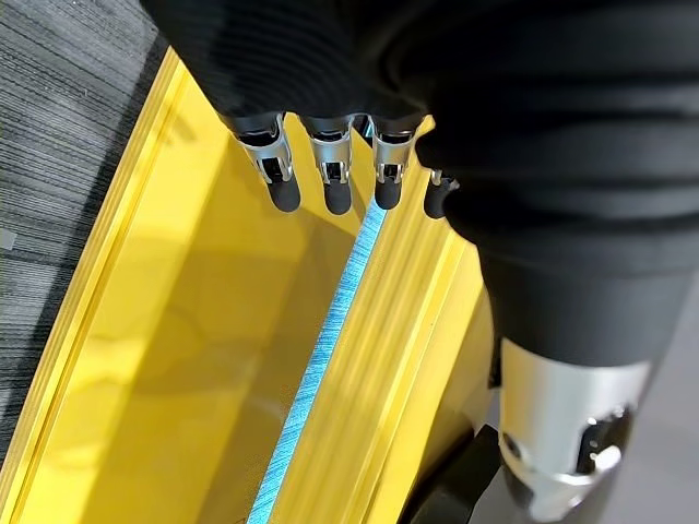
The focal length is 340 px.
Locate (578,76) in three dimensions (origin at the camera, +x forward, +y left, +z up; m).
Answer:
(0.040, -0.026, 0.024)

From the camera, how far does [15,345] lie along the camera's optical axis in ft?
1.258

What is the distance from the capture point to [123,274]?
32.0 centimetres

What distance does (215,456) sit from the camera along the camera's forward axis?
464 mm

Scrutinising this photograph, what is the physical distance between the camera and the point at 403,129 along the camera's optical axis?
118 mm

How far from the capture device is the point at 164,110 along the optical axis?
1.031ft

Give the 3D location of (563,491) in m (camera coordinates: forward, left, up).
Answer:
(0.070, -0.042, -0.043)

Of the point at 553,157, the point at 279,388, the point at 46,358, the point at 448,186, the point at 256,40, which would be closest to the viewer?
the point at 553,157

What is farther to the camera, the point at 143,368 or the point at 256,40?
the point at 143,368

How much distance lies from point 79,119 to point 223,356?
325 millimetres

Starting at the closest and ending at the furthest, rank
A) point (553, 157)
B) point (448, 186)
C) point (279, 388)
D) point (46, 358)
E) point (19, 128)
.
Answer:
point (553, 157), point (448, 186), point (46, 358), point (19, 128), point (279, 388)

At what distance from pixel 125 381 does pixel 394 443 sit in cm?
32.1

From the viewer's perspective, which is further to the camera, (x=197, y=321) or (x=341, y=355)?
(x=197, y=321)

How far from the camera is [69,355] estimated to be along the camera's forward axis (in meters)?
0.307

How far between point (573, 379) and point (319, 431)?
113mm

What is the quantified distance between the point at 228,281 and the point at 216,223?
71 millimetres

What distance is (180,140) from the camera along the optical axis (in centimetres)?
33.1

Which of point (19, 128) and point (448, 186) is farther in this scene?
point (19, 128)

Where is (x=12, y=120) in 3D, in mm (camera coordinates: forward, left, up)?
(347, 354, 166)

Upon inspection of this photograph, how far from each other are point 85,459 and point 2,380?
0.154 metres

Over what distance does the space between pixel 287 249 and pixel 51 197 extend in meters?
0.270

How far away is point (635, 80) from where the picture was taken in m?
0.039

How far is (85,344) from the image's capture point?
306mm
